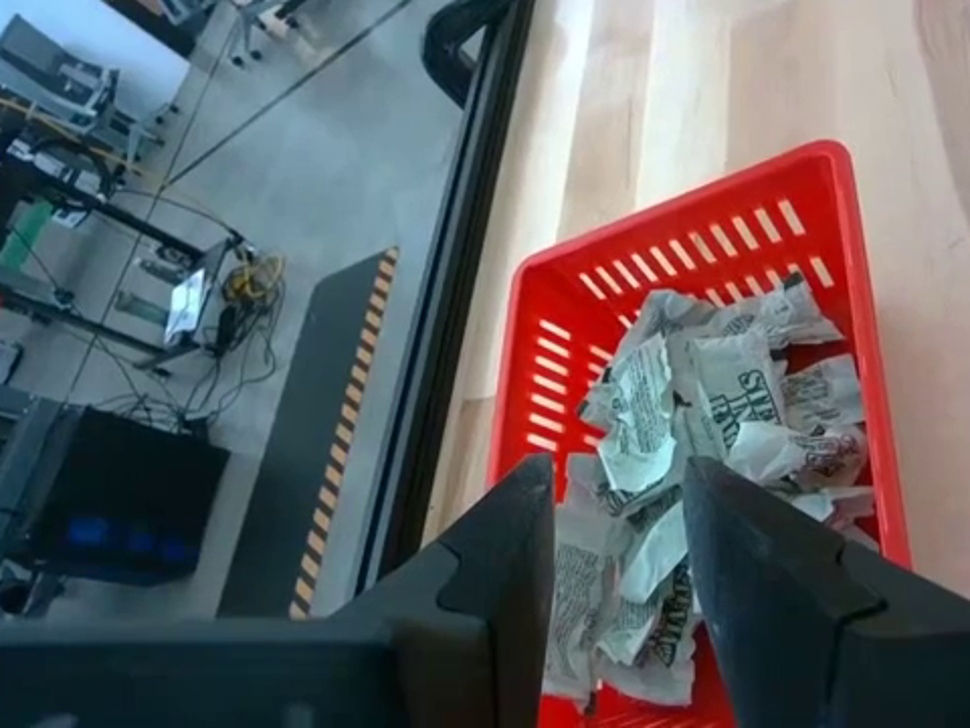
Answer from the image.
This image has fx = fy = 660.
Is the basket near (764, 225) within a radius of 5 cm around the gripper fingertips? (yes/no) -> No.
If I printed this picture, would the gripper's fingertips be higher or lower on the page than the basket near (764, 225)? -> Lower.
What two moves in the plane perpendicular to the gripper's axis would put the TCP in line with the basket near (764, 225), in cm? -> Right: 5.1 cm, then up: 2.9 cm.
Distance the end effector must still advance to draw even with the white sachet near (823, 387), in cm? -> 8.2 cm.
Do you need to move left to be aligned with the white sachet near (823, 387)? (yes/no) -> No.
